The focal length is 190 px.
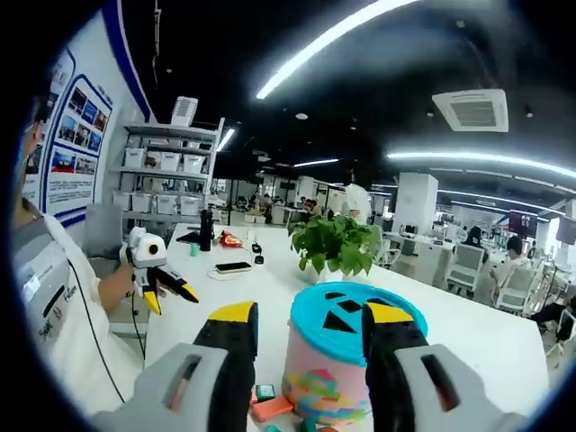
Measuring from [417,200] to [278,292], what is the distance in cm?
537.7

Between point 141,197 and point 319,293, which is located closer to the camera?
point 319,293

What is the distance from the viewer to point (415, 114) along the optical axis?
217.3 centimetres

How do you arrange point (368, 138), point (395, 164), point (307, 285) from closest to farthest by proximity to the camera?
point (307, 285)
point (368, 138)
point (395, 164)

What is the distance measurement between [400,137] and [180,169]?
148.01 inches

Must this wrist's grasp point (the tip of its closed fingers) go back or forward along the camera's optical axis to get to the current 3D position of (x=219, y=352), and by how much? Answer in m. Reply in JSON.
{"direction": "back", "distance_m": 0.074}

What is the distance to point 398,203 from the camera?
17.085ft

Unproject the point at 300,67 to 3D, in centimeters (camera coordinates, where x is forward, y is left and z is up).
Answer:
(167.0, 3.1, 177.4)

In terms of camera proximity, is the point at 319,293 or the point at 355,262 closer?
the point at 319,293

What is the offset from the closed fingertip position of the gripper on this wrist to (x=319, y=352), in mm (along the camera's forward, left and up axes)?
(40, -7, -90)

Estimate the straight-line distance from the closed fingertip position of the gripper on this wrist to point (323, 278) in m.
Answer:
0.627

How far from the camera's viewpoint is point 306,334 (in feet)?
0.607

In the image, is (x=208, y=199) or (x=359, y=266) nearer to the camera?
(x=359, y=266)

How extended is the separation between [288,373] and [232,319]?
9.08 inches

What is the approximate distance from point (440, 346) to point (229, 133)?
4965mm

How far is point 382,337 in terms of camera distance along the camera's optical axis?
0.068 metres

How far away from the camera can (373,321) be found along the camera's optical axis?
0.082 meters

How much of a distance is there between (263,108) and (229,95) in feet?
2.361

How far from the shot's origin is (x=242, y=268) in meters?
0.793

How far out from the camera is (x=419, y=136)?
9.036 ft

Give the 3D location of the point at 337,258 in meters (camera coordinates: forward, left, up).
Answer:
(0.650, -0.121, -0.140)

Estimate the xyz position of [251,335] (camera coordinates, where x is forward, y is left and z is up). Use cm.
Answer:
(7.2, 2.3, -5.3)

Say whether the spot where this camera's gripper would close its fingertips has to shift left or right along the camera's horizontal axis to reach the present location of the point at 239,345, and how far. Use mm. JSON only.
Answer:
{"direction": "left", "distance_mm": 38}

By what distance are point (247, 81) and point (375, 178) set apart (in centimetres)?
445.3

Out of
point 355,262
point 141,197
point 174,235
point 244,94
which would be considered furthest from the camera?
point 244,94

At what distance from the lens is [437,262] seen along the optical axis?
7.756 ft

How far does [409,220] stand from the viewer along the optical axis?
485.4 centimetres
